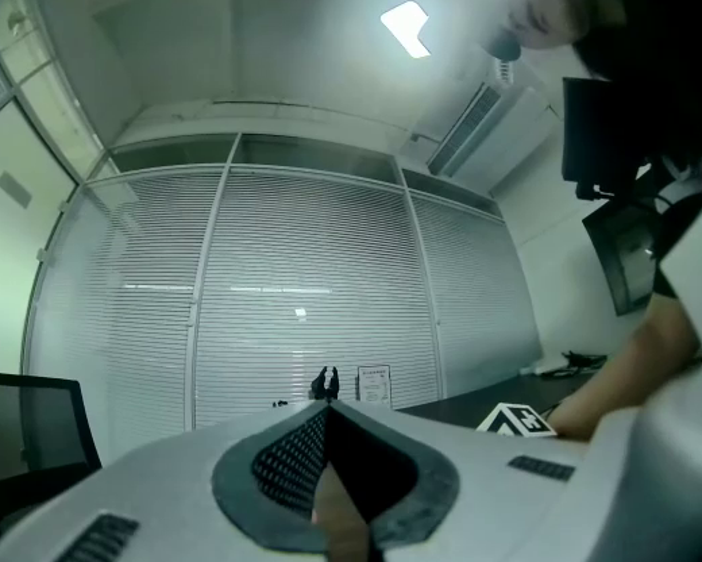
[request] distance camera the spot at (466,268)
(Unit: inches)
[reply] 58.0
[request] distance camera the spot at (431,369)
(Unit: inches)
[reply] 42.9
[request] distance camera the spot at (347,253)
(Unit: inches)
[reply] 46.6
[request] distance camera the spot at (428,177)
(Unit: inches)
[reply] 70.3
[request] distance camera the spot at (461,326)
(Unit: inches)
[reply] 49.6
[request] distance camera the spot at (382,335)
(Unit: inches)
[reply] 42.0
